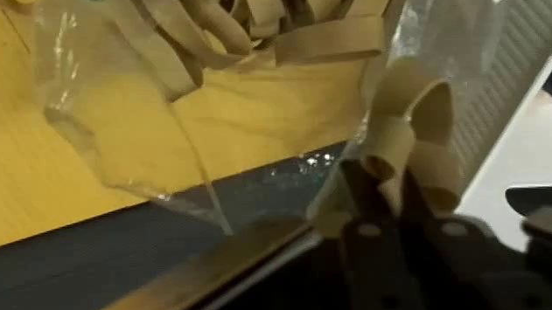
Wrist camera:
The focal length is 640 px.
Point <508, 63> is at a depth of 31.2 cm.
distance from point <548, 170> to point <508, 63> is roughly 22.6 cm
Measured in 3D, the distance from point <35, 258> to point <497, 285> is 53.5 cm.
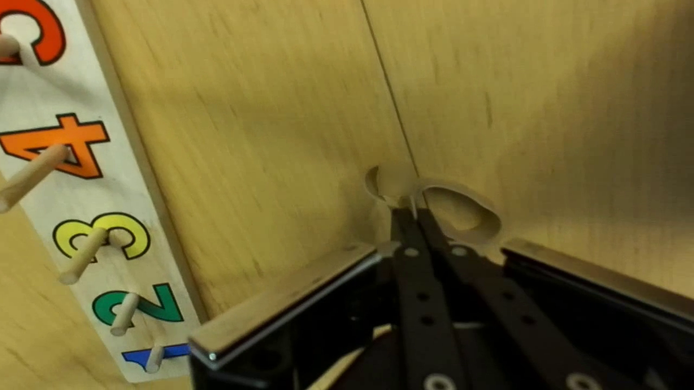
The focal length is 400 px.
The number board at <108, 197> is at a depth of 17.4 cm.
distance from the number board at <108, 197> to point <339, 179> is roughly 10.2 cm
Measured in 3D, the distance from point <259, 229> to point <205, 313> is 6.7 cm.
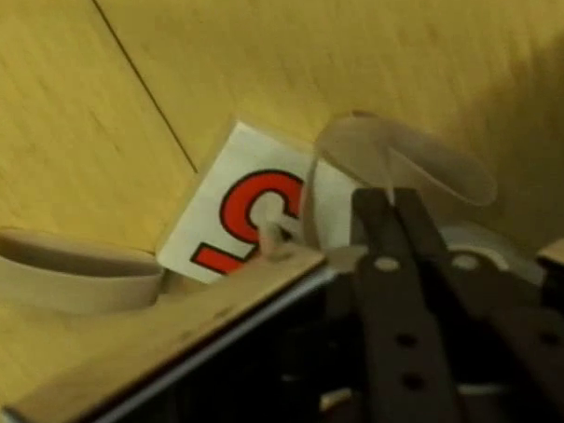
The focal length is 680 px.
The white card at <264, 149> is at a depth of 19.8 cm.
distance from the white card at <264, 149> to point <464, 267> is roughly 8.3 cm
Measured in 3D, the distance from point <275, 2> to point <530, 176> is 10.2 cm.
